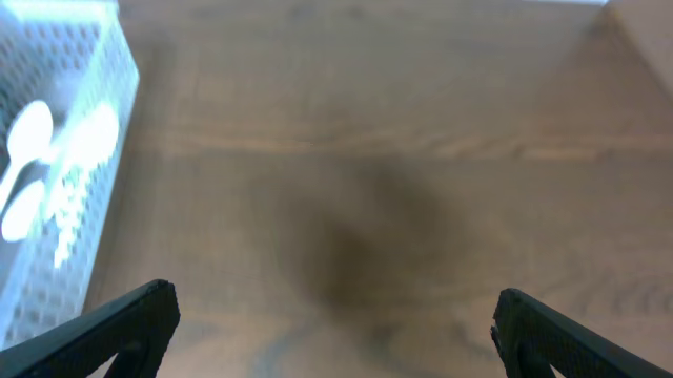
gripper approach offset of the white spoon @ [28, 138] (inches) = 10.1
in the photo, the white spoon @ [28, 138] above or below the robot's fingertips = above
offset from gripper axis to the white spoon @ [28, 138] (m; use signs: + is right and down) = (-0.308, 0.025)
